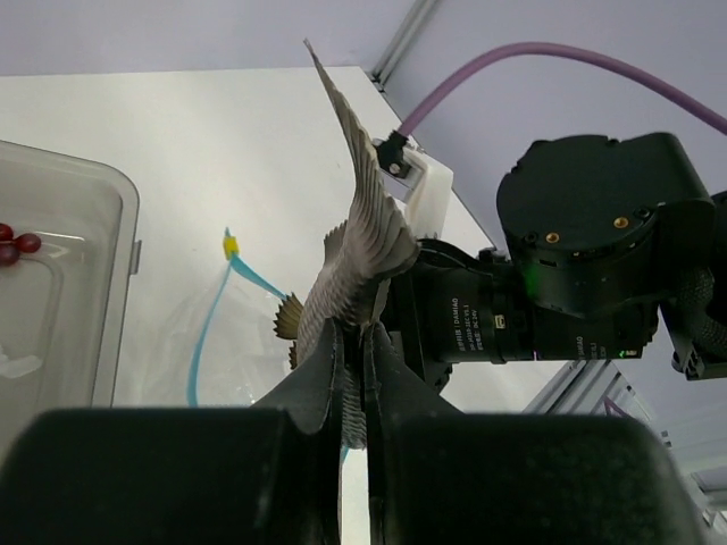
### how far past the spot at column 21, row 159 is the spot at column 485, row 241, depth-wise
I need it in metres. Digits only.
0.429

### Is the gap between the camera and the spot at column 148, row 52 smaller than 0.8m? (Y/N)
Y

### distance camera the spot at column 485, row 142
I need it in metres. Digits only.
0.857

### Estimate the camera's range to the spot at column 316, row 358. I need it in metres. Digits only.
0.108

